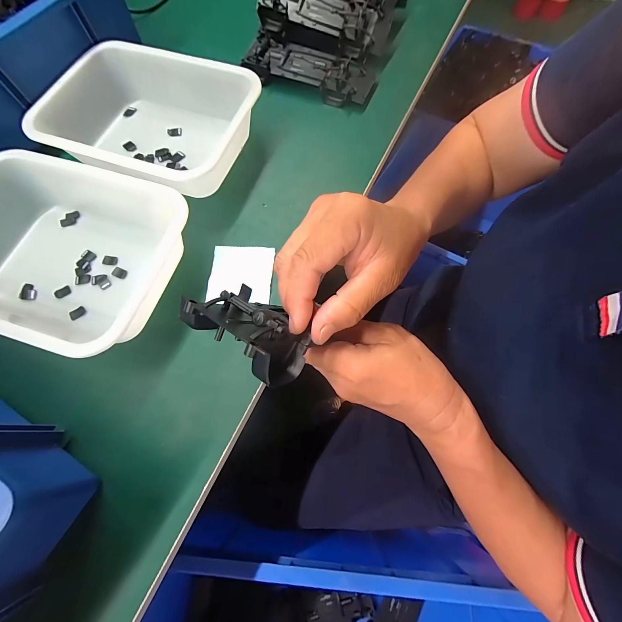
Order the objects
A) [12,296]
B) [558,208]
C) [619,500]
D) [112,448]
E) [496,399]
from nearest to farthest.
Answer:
[619,500], [558,208], [496,399], [112,448], [12,296]

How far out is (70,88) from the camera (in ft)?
1.241

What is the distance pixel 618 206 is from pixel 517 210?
79mm

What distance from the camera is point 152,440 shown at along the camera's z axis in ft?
0.916

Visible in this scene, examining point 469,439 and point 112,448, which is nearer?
point 469,439

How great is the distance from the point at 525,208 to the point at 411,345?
15.1 centimetres

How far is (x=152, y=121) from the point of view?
16.78 inches

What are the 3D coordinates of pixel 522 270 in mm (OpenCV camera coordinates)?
(168, -32, 233)

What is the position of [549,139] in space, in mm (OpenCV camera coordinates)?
(186, -134, 229)

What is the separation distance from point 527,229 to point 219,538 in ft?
1.782

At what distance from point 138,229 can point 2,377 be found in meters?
0.203

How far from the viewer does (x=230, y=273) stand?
33.9 centimetres

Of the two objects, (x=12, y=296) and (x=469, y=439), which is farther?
(x=12, y=296)

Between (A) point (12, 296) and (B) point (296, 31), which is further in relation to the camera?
(B) point (296, 31)

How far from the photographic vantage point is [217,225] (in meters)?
0.357

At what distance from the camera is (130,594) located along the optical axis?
9.53 inches

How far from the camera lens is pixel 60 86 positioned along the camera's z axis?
369mm

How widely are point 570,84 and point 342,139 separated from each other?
26.6 cm

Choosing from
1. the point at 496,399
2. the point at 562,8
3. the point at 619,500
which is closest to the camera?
the point at 619,500

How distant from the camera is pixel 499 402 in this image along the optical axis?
24.2 centimetres

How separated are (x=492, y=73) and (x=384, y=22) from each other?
99.5 centimetres

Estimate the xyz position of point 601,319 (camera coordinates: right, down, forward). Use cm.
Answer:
(17.1, 0.5, 17.2)

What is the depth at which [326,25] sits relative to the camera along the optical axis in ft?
1.418
